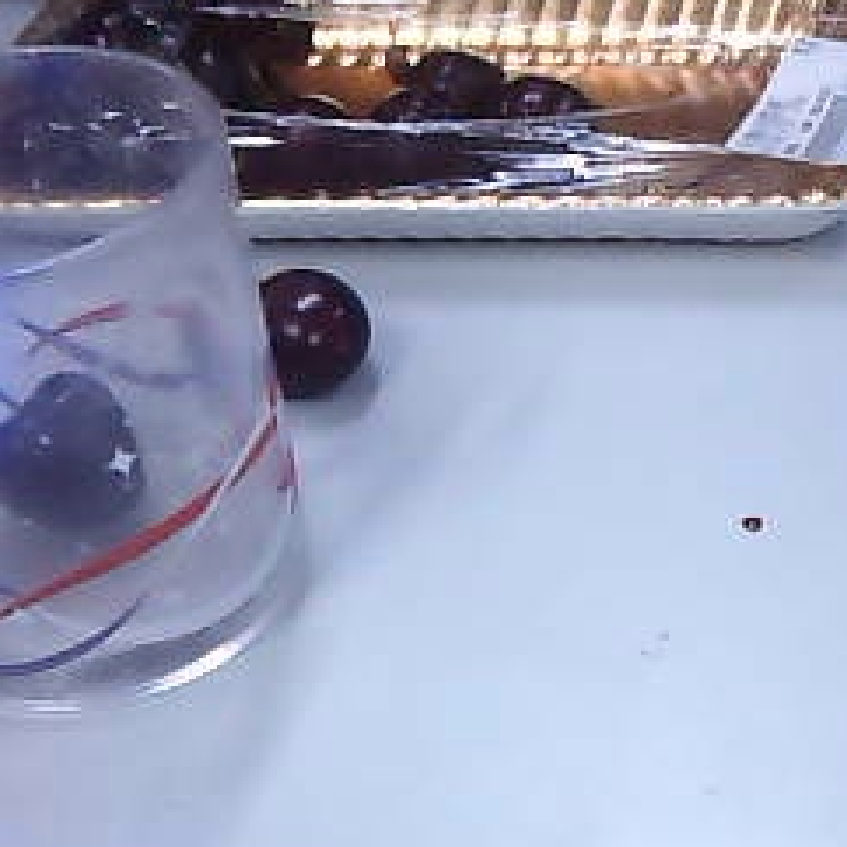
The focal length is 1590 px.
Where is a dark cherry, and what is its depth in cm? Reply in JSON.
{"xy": [64, 467], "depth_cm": 24.8}
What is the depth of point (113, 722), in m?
0.28
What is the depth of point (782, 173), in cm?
36.7
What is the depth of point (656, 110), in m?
0.40
